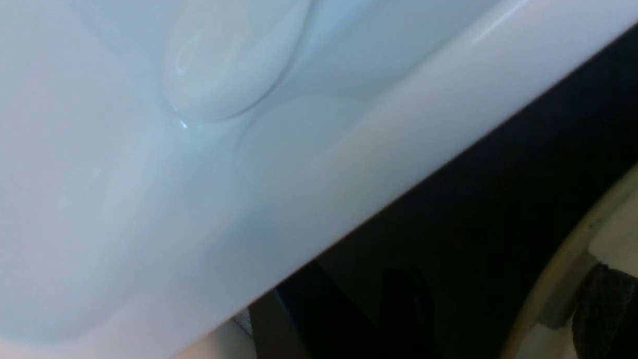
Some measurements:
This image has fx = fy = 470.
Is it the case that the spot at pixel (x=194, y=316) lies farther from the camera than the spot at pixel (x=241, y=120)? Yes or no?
No.
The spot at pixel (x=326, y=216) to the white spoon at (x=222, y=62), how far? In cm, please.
11.3 cm.
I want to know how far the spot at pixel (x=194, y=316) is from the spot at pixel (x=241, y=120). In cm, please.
10.4 cm.
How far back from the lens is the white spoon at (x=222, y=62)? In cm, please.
17.7 cm.
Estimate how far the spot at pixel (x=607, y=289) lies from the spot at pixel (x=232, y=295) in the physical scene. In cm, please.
8.3 cm.
